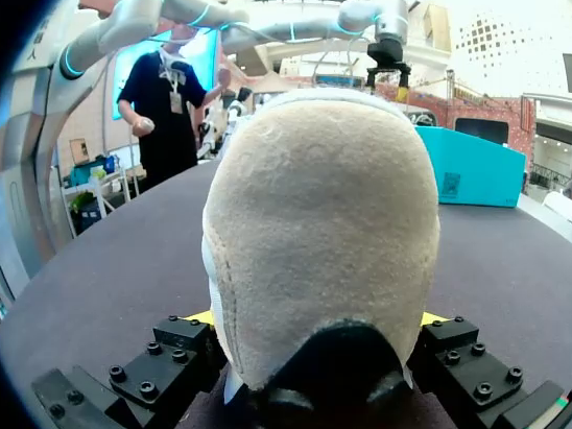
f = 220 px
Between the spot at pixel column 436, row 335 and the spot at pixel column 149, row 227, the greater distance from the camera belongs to the spot at pixel column 149, row 227.
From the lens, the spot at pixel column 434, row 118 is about 4913 millimeters away.
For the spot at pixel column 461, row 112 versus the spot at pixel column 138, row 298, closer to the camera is the spot at pixel column 138, row 298.
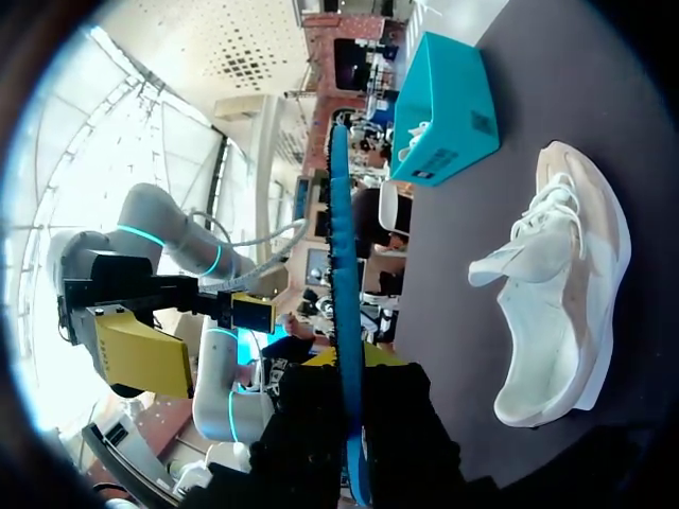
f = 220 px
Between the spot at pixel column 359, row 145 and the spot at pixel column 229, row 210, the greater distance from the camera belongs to the spot at pixel column 229, row 210.
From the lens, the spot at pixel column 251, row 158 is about 6268 millimeters away.
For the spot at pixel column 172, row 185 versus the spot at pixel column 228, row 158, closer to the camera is the spot at pixel column 172, row 185.
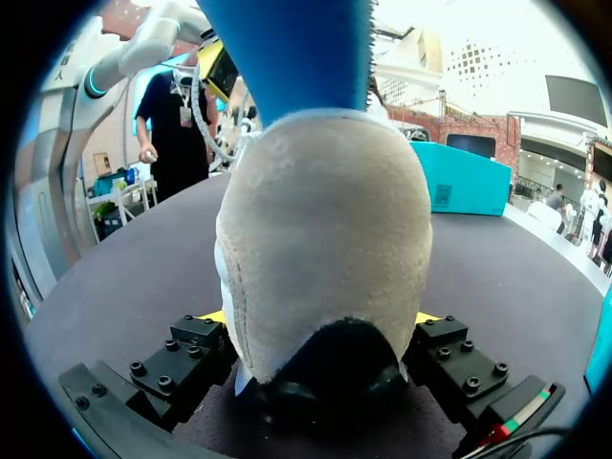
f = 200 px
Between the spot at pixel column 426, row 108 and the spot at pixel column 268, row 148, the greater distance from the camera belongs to the spot at pixel column 426, row 108.
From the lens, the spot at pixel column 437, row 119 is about 4876 millimeters away.
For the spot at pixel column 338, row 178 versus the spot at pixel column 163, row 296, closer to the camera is the spot at pixel column 338, row 178.
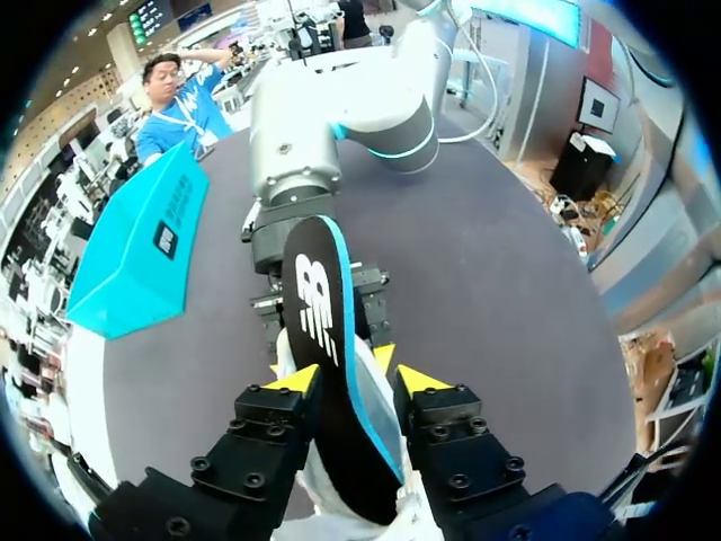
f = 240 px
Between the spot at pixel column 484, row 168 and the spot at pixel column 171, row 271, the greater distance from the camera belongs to the spot at pixel column 484, row 168.
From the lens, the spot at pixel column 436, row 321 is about 260 millimeters away.
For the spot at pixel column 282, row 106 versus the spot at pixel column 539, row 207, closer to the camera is the spot at pixel column 282, row 106.
